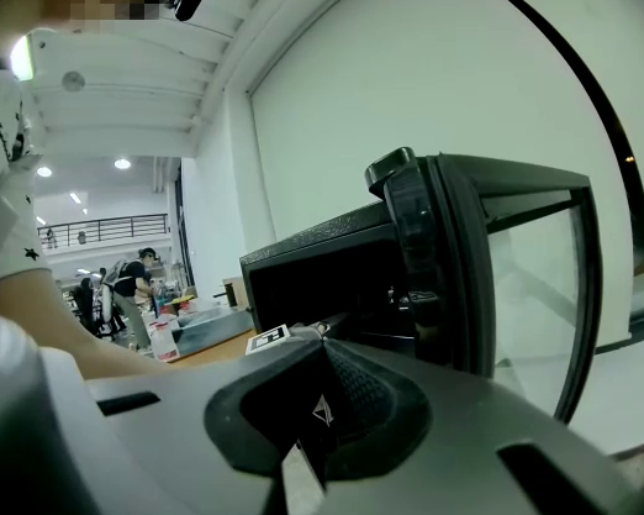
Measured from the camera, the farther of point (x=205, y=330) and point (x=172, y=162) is point (x=172, y=162).
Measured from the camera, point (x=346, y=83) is 0.71 m away.
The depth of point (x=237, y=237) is 1.23 m.
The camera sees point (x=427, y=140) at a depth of 0.56 m.
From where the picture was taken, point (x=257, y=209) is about 1.25 m away.
